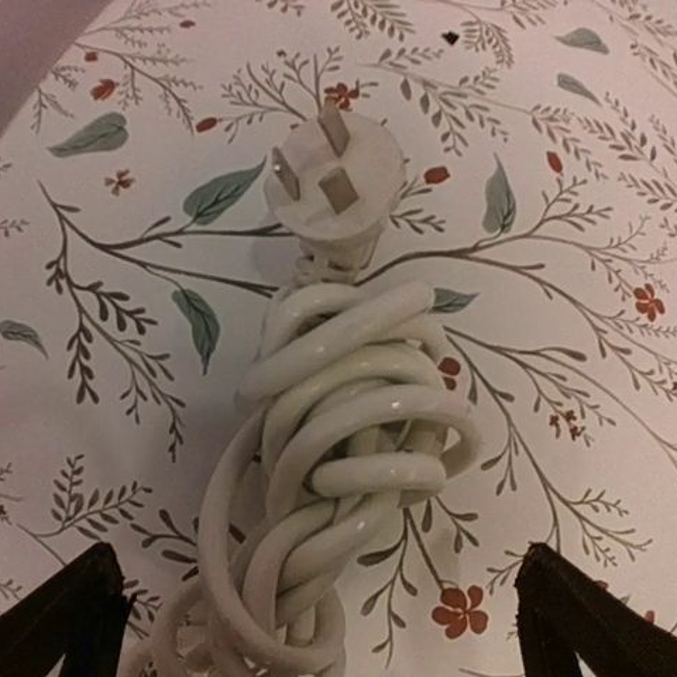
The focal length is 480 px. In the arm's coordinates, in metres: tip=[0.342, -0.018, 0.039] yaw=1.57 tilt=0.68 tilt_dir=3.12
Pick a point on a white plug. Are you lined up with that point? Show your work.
White plug: pixel (333, 184)
Where the gripper would land, going straight down: (320, 577)
Offset right in the picture ≈ 0.003 m
Offset up in the picture ≈ 0.086 m
Picture right, in the arm's axes = (cos(yaw), sin(yaw)) = (cos(1.57), sin(1.57)) = (0.001, 1.000)
Picture up, in the arm's axes = (-sin(yaw), cos(yaw)) = (-1.000, 0.001)
Move = offset right · picture right + offset up · picture up = 0.003 · (0.001, 1.000) + 0.086 · (-1.000, 0.001) = (-0.086, 0.003) m
Target = tip + move = (0.342, -0.018) + (-0.086, 0.003) = (0.256, -0.015) m
Distance to move = √((-0.086)² + 0.003²) = 0.086 m
Lined up (within 0.02 m)? 0.086 ≥ 0.02, so no
